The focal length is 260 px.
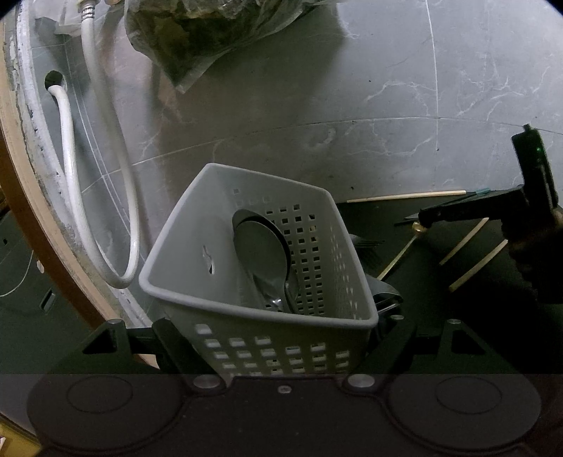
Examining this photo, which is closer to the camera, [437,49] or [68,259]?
[437,49]

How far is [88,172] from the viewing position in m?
0.375

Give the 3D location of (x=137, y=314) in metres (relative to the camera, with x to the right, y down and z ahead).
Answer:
(-0.327, 0.163, 0.499)

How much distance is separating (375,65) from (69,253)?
0.582m

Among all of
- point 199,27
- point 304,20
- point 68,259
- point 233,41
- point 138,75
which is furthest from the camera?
point 68,259

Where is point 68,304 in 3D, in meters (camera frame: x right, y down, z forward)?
(-0.527, 0.156, 0.464)

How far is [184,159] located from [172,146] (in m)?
0.031

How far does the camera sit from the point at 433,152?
37.2cm

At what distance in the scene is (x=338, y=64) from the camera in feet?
1.003

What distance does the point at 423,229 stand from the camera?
0.328 meters

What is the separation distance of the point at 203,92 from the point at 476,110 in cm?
44.5

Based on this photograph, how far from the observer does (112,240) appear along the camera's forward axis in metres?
0.439

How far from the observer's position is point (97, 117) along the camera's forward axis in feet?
1.121

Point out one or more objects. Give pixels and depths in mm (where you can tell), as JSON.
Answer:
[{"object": "grey perforated basket", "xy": [182, 246]}, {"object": "white hose", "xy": [75, 197], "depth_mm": 234}, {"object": "black mat", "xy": [439, 282], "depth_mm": 261}, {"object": "gold spoon", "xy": [418, 227]}, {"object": "plastic bag", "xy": [210, 27], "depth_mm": 176}]

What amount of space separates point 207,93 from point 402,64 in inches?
11.54

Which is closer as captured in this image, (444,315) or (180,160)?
(444,315)

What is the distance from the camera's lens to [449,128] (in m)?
0.343

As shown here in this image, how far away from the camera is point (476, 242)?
29.8cm
